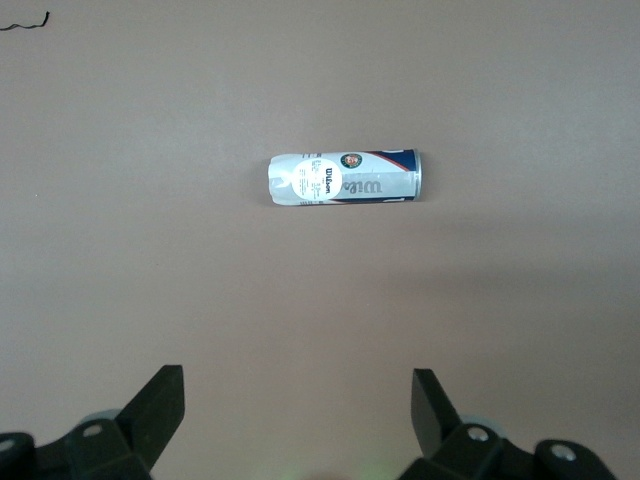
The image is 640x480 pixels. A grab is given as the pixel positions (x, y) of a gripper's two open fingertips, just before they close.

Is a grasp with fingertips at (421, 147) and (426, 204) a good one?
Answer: No

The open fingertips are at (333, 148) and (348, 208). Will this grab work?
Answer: Yes

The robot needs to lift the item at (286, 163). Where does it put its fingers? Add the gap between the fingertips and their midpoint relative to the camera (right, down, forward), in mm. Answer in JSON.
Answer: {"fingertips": [[342, 146], [344, 209]], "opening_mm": 90, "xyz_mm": [30, -96, 564]}

